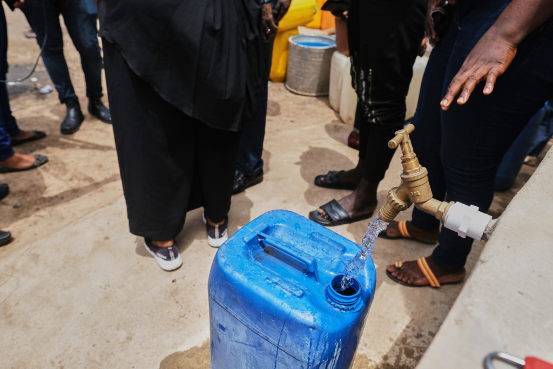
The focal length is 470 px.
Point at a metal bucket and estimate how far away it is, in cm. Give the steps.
Location: (309, 64)
Edges: (304, 94), (314, 35)
Span in pixels = √((314 − 304)² + (94 − 35)²) = 60 px
Real span ≈ 37.5 cm
Depth = focal length × real span ÷ span in pixels = 470 × 37.5 ÷ 60 = 293.8 cm
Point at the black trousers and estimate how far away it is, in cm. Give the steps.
Location: (165, 155)
Edges: (102, 40), (213, 221)
Span in pixels = √((213 − 102)² + (221 − 40)²) = 212 px
Real span ≈ 63.5 cm
Depth = focal length × real span ÷ span in pixels = 470 × 63.5 ÷ 212 = 140.8 cm
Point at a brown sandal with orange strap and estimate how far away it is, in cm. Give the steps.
Location: (424, 272)
Edges: (386, 270), (462, 281)
Span in pixels = √((462 − 386)² + (281 − 270)²) = 77 px
Real span ≈ 24.9 cm
Depth = focal length × real span ÷ span in pixels = 470 × 24.9 ÷ 77 = 152.0 cm
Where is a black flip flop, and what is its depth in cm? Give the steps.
Location: (336, 215)
Edges: (309, 214), (371, 216)
Span in pixels = √((371 − 309)² + (216 − 214)²) = 62 px
Real span ≈ 23.4 cm
Depth = focal length × real span ÷ span in pixels = 470 × 23.4 ÷ 62 = 177.4 cm
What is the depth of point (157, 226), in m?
1.512
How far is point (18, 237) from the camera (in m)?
1.752
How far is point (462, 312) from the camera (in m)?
0.673
